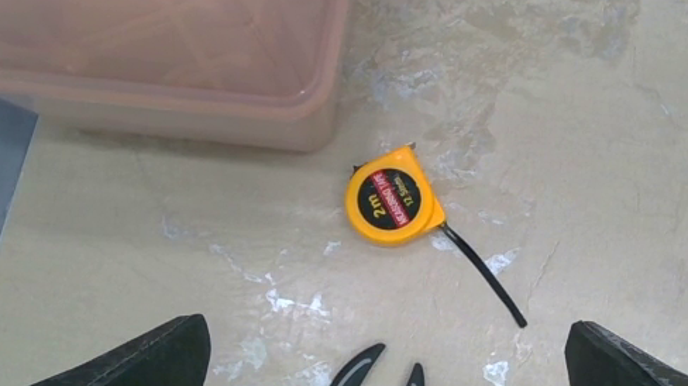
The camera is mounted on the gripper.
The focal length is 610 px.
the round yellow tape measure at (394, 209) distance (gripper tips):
242 millimeters
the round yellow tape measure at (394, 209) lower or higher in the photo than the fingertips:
higher
